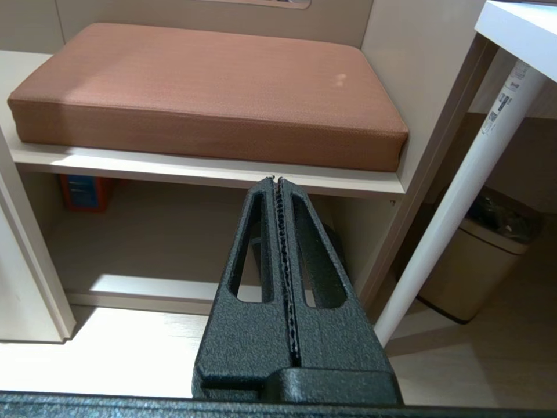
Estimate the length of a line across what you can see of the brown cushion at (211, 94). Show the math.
Physical size: about 67.3 cm
Endpoints: (26, 79), (395, 109)
Size in the image = sqrt((395 - 26)^2 + (109 - 79)^2) = 370 px
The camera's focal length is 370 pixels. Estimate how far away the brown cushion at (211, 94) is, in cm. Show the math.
Distance from the camera = focal length * physical size / size in the image = 370 * 67.3 / 370 = 67.3 cm
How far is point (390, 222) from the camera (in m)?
0.689
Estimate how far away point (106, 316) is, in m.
0.902
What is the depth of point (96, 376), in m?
0.798
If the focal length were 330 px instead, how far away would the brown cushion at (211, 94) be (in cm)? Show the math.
Distance from the camera = focal length * physical size / size in the image = 330 * 67.3 / 370 = 60.0 cm
